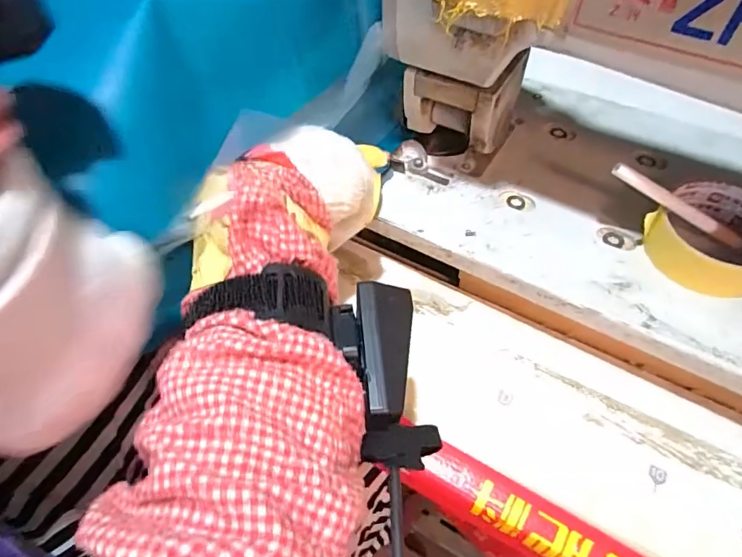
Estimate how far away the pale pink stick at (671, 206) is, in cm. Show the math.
Endpoints: (613, 167), (741, 246)
Real size: about 10.1 cm
Size in the image = sqrt((741 - 613)^2 + (246 - 167)^2) = 150 px
Focal length: about 480 px
Depth = focal length * real size / size in the image = 480 * 10.1 / 150 = 32.3 cm
